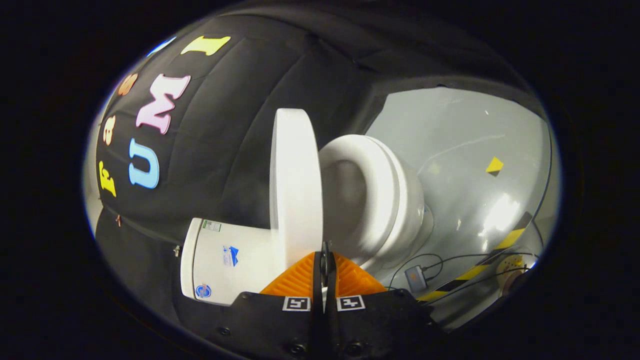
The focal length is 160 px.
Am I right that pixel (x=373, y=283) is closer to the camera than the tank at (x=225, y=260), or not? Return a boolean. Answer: True
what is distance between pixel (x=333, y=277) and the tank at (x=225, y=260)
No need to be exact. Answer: About 18 inches.
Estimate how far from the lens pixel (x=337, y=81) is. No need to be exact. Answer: About 28 inches.
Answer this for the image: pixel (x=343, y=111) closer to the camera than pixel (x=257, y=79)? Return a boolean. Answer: False
